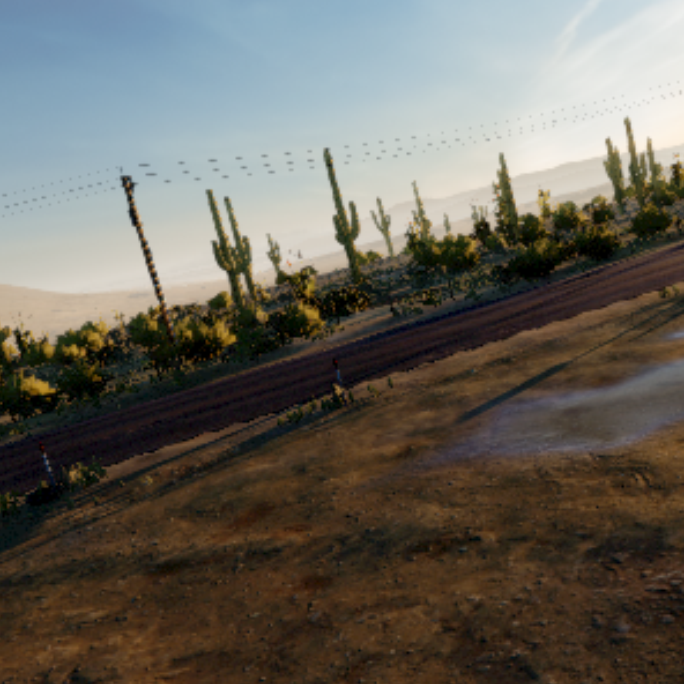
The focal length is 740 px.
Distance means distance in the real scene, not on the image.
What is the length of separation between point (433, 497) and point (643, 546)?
12.3 ft

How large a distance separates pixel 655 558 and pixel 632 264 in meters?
24.4

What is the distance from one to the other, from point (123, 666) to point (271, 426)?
30.7 ft

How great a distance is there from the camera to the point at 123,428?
2250 centimetres

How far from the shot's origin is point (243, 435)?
17661mm

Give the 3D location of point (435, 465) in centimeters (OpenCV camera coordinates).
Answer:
(160, 206, 1212)

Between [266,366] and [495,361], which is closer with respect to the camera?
[495,361]

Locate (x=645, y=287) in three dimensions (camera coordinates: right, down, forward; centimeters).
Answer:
(982, -174, 2257)

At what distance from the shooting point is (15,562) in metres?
13.4

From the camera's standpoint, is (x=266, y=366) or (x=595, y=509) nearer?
(x=595, y=509)

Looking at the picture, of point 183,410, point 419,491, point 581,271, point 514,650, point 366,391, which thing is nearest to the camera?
point 514,650

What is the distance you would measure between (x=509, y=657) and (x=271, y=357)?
2414cm

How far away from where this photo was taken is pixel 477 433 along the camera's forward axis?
13171 mm

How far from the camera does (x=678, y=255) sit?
28380mm

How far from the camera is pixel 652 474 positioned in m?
9.21

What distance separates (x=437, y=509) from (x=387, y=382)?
8940 millimetres

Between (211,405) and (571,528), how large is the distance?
15.3 metres

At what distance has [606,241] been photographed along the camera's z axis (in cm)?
3338

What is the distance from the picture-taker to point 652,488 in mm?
8843

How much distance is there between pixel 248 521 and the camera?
12165mm

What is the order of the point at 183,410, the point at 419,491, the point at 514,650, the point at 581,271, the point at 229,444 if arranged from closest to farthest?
the point at 514,650, the point at 419,491, the point at 229,444, the point at 183,410, the point at 581,271

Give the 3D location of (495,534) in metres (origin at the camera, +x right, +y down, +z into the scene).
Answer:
(1.94, 2.41, 8.96)

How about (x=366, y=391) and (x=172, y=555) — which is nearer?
(x=172, y=555)
